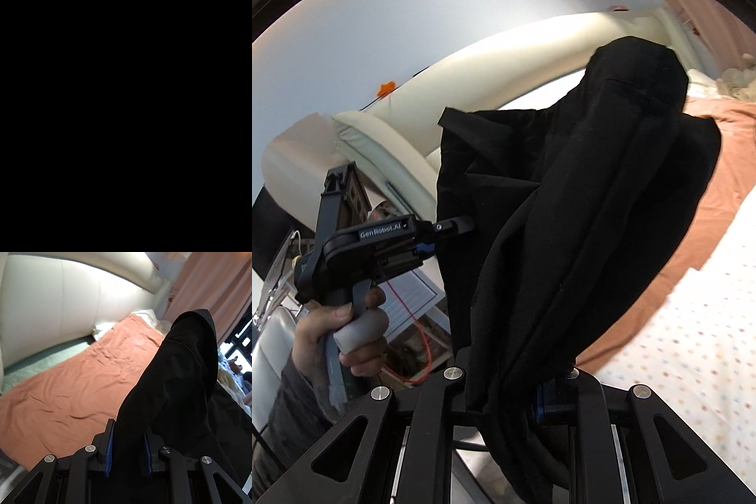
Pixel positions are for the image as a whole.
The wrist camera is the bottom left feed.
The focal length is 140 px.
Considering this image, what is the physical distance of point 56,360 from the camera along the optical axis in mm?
523

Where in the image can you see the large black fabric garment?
(173, 376)

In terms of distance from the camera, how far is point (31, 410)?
32.2 centimetres

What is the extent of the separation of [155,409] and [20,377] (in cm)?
47.7

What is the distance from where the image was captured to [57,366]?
501mm

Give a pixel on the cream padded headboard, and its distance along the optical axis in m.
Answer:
(74,297), 0.439 m

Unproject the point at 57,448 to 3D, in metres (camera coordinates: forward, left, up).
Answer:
(0.293, 0.187, -0.186)

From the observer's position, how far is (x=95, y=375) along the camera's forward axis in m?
0.57

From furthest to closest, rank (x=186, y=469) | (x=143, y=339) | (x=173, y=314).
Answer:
1. (x=173, y=314)
2. (x=143, y=339)
3. (x=186, y=469)

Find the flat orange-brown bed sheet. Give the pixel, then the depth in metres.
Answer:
[74,389], 0.466 metres

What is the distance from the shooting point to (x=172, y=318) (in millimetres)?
1494

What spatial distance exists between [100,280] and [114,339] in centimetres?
32.9

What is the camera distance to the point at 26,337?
346 mm

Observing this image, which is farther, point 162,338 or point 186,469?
point 162,338

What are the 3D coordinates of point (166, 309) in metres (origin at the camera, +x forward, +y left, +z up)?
(1.468, -0.497, 0.857)

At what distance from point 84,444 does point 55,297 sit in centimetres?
48.8

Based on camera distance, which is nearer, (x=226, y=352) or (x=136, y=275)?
(x=136, y=275)

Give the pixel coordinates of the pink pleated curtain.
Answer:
[214, 286]

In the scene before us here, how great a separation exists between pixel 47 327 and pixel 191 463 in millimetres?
538

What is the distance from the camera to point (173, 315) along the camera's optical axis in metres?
1.47

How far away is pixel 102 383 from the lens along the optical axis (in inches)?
21.94
